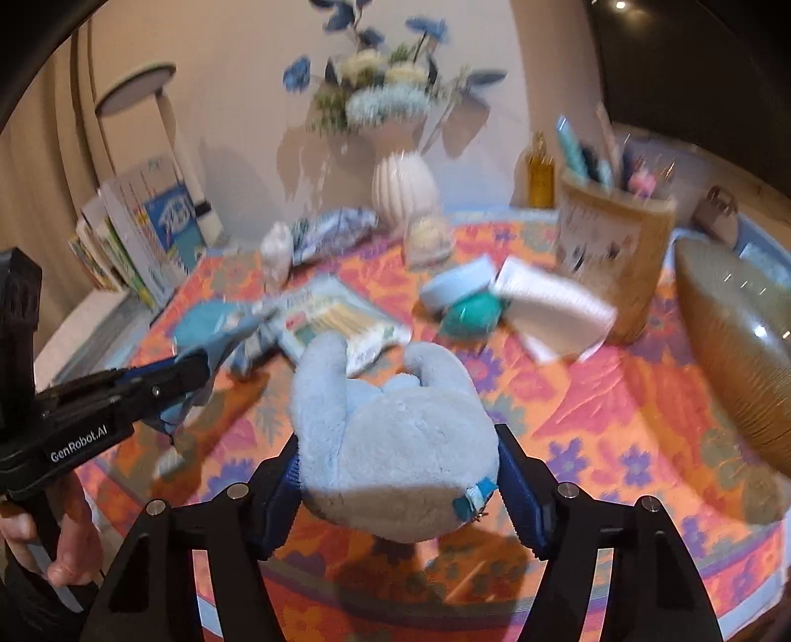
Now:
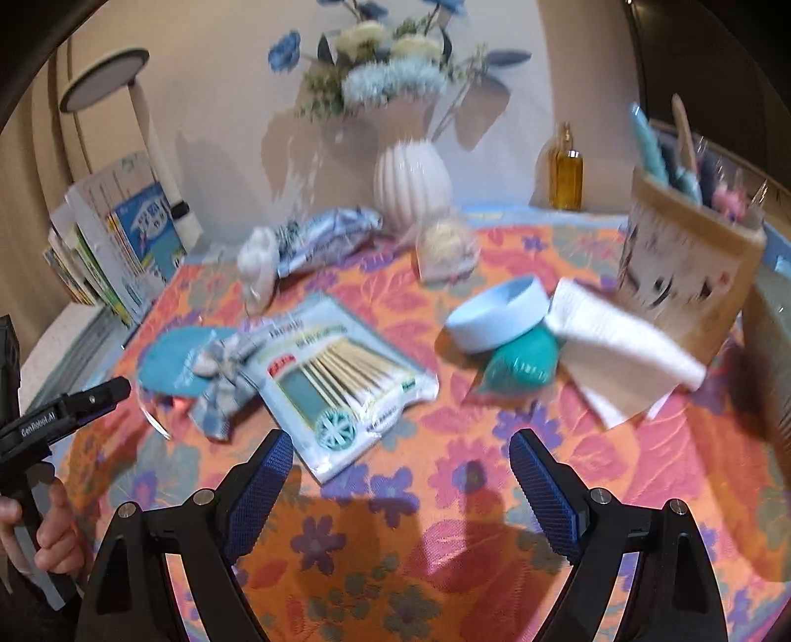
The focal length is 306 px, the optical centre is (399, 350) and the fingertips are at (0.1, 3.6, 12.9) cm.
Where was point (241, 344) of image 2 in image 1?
[265, 308]
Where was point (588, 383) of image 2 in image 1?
[528, 333]
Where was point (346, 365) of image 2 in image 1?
[344, 319]
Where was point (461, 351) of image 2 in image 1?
[427, 310]
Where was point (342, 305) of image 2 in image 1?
[343, 283]
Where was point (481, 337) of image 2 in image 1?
[439, 297]
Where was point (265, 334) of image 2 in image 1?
[283, 301]
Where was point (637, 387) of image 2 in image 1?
[565, 333]
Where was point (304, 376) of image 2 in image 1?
[312, 328]
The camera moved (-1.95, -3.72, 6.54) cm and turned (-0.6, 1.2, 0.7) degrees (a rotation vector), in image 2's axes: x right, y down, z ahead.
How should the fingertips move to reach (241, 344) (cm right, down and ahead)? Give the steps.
Same point in image 1: (265, 308)
Lens distortion: too large to triangulate
Depth: about 19.7 cm
Right of the camera: about -11.2 cm
Down from the camera: about -0.4 cm
From the fingertips = (right, down, depth) - fingertips = (-11.2, -0.4, 19.7) - (0.1, 3.6, 12.9) = (-11.3, -4.0, 6.8) cm
Would the fingertips close on that exact spot? no
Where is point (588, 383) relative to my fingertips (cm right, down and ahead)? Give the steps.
Same point in image 1: (528, 333)
Lens distortion: too large to triangulate
Depth: about 15.6 cm
Right of the camera: about 11.3 cm
Down from the camera: about 2.0 cm
From the fingertips = (right, down, depth) - fingertips = (11.3, 2.0, 15.6) - (0.1, 3.6, 12.9) = (11.2, -1.6, 2.7) cm
Would the fingertips close on that exact spot? no
